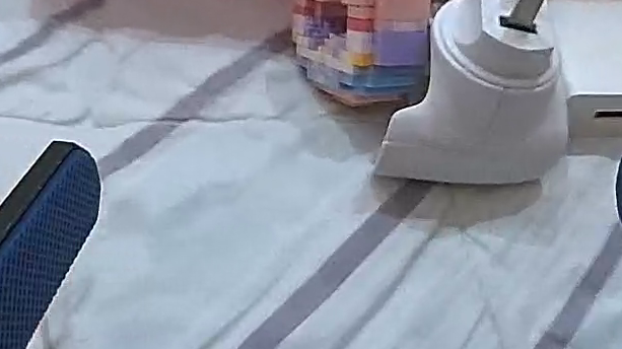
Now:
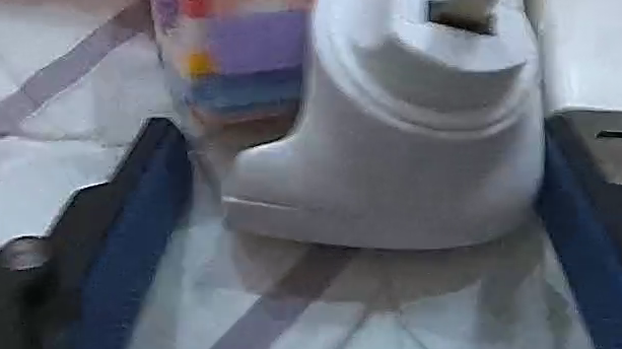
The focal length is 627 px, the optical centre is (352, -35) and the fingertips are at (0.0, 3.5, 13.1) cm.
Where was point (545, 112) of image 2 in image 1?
[564, 90]
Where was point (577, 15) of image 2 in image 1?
[573, 36]
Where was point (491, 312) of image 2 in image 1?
[522, 222]
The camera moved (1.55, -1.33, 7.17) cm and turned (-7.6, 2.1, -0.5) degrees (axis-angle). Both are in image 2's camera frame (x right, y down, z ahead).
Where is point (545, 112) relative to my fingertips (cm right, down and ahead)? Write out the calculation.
Same point in image 1: (564, 90)
Lens distortion: significant, but it mostly cancels in the depth
Without the rotation = (564, 90) rotated by (7.6, -2.1, 0.5) degrees = (535, 6)
Parallax in y = 6 - 112 = -106 px
Pixels from centre = 6 - (-35) = 41 px
Depth = (focal length * move down - pixels from centre * move ahead) / parallax = (627 * (-1.33) - 41 * 7.17) / (-106) = (-833.91 - 293.97) / (-106) = -1127.88 / (-106) = 10.6 cm
Right of the camera ≈ 3.5 cm
Down from the camera ≈ 2.6 cm
From the fingertips = (right, down, depth) - fingertips = (3.5, 2.6, 10.6) - (0.0, 3.5, 13.1) = (3.5, -0.9, -2.5) cm
Between the fingers? maybe
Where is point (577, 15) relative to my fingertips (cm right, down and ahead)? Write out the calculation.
Same point in image 1: (573, 36)
Lens distortion: small
Without the rotation = (573, 36) rotated by (7.6, -2.1, 0.5) degrees = (546, -46)
Parallax in y = -46 - 15 = -61 px
Pixels from centre = -46 - (-35) = -11 px
Depth = (focal length * move down - pixels from centre * move ahead) / parallax = (627 * (-1.33) - (-11) * 7.17) / (-61) = (-833.91 - (-78.87)) / (-61) = -755.04 / (-61) = 12.4 cm
Right of the camera ≈ 4.7 cm
Down from the camera ≈ 1.0 cm
From the fingertips = (right, down, depth) - fingertips = (4.7, 1.0, 12.4) - (0.0, 3.5, 13.1) = (4.7, -2.5, -0.7) cm
Between the fingers? no
